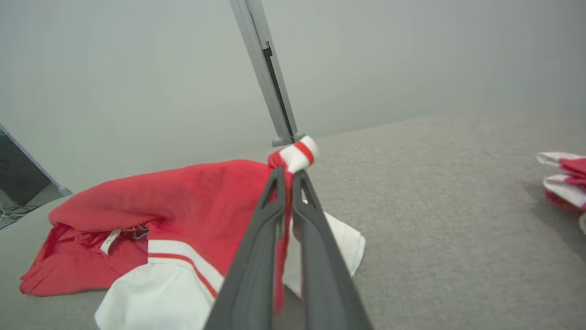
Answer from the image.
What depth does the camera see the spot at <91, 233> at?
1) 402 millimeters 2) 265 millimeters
2) 265 millimeters
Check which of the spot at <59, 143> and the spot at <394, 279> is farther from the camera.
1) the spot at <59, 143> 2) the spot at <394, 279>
1) the spot at <59, 143>
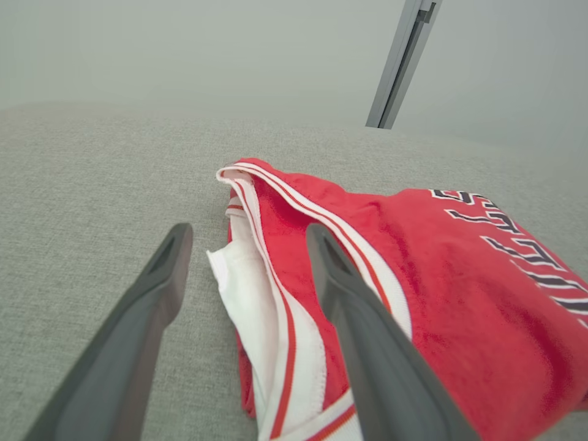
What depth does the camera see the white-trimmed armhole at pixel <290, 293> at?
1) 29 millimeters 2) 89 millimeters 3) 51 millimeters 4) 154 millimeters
4) 154 millimeters
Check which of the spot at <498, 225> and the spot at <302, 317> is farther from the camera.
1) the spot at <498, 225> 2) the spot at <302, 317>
1) the spot at <498, 225>
